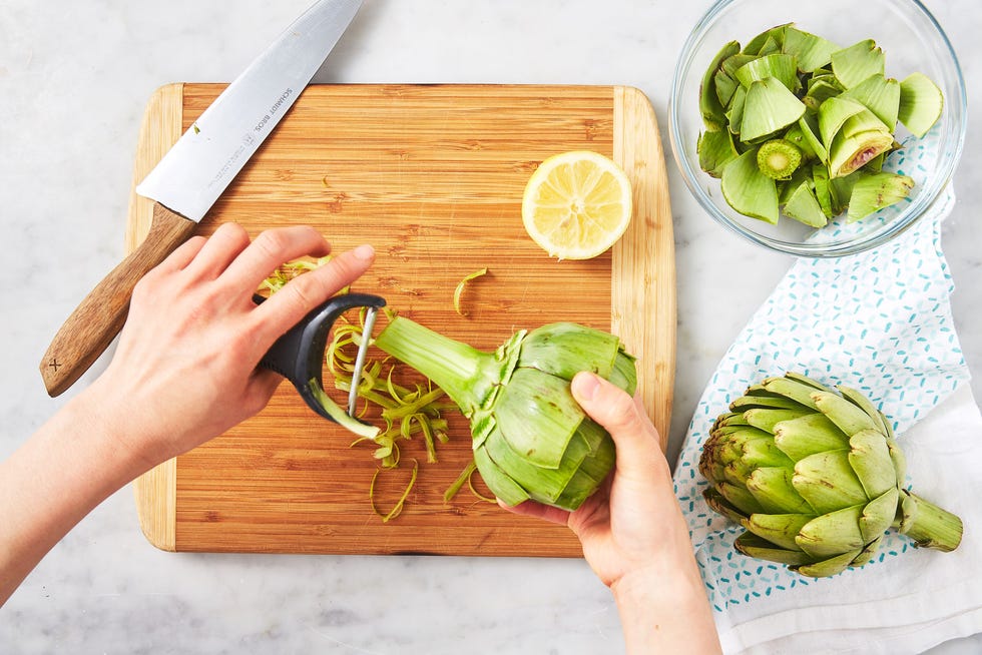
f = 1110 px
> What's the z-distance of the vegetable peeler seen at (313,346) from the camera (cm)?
Somewhere near 62.4 centimetres.
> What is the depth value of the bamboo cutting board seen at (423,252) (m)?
Estimated at 0.741 metres.
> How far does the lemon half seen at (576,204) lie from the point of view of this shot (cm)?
71.1 centimetres, roughly.
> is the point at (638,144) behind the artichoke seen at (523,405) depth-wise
yes
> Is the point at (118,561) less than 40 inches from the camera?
yes
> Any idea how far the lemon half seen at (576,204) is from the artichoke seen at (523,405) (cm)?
Somewhere around 15.6 centimetres.
